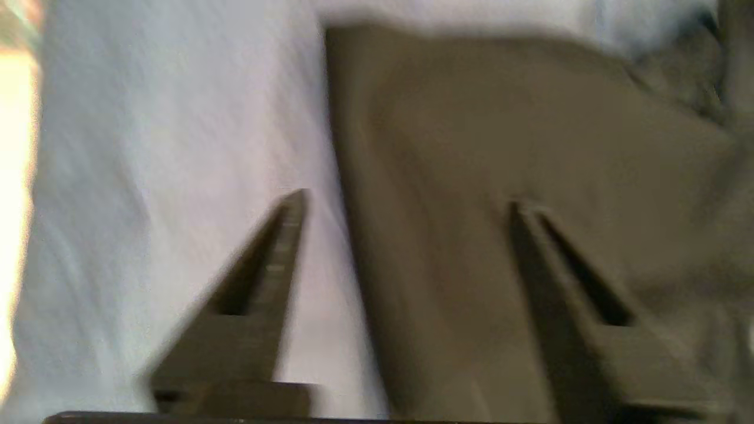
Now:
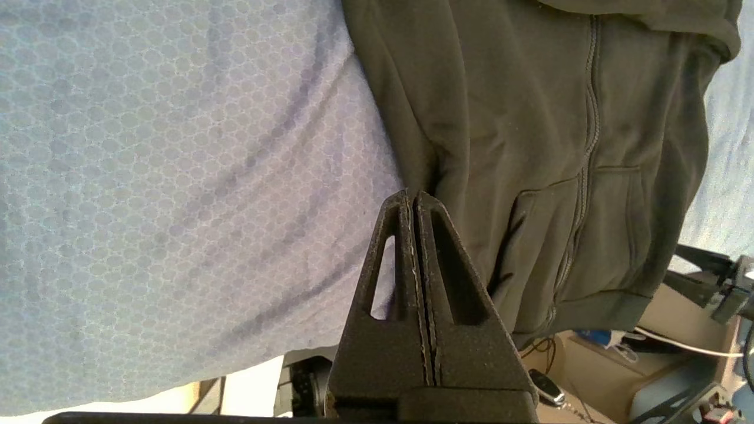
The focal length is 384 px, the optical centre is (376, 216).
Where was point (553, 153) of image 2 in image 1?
out of view
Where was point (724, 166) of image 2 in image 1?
out of view
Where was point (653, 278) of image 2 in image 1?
out of view
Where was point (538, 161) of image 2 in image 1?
out of view
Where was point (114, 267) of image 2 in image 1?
out of view
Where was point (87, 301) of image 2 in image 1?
out of view
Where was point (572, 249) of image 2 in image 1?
out of view
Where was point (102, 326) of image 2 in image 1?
out of view
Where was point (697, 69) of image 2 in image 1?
out of view
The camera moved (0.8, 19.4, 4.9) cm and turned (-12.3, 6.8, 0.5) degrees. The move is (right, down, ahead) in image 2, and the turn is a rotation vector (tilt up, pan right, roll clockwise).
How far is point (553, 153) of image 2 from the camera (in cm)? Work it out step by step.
In image 1: out of view, so can't triangulate
Depth ≈ 32.0 cm
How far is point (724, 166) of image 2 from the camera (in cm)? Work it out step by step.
In image 1: out of view, so can't triangulate
Depth ≈ 55.9 cm
